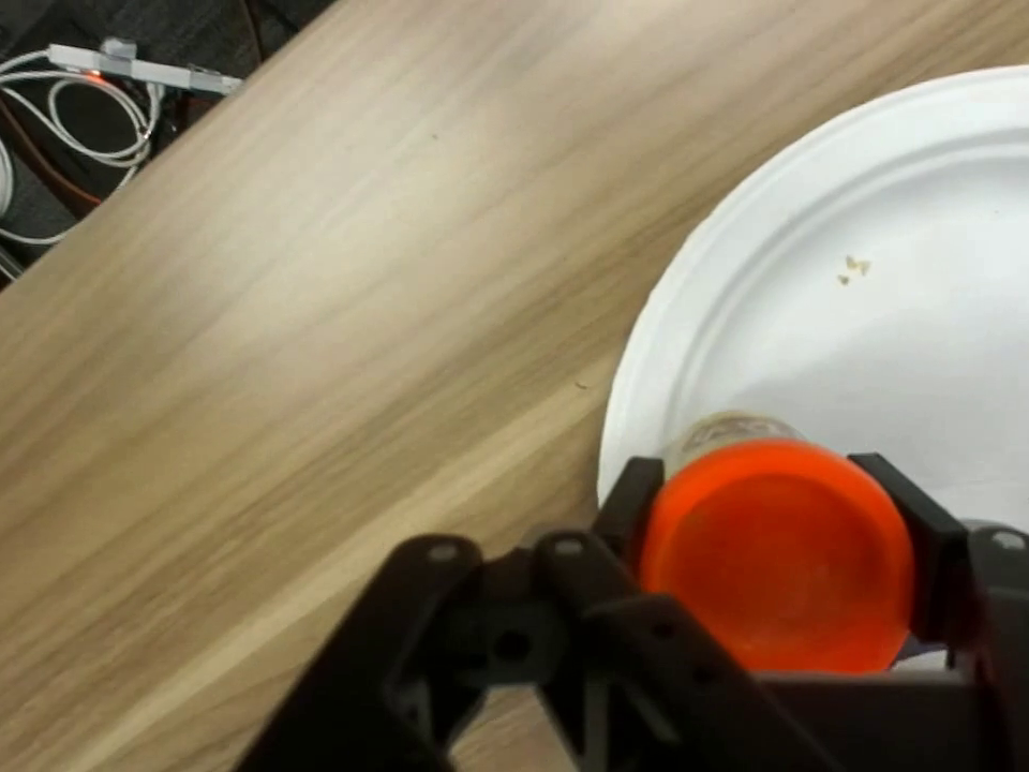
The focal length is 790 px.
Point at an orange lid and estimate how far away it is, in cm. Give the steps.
Pixel: (778, 559)
Edges: (642, 552), (915, 558)
Size in the image = √((915 − 642)² + (558 − 552)²) = 273 px
Physical size ≈ 5.0 cm
Depth = focal length × physical size ÷ size in the image = 790 × 5.0 ÷ 273 = 14.5 cm
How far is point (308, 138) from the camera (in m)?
0.22
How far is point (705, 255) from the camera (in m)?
0.20
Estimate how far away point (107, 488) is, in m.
0.24
